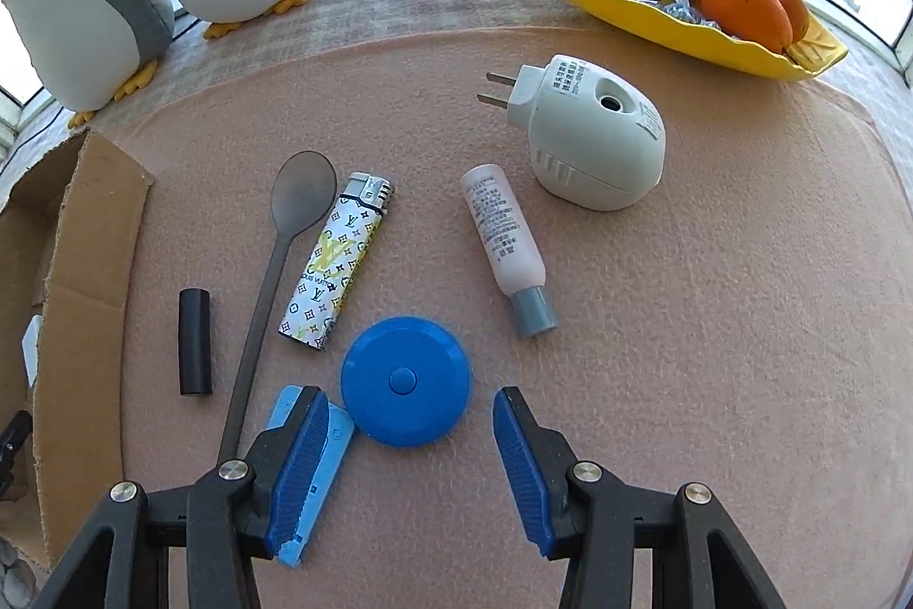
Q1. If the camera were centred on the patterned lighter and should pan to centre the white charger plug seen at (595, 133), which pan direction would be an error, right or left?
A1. Left.

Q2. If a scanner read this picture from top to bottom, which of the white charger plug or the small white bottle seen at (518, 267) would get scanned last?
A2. The small white bottle.

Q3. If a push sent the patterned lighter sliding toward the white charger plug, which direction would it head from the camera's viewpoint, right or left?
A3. Right.

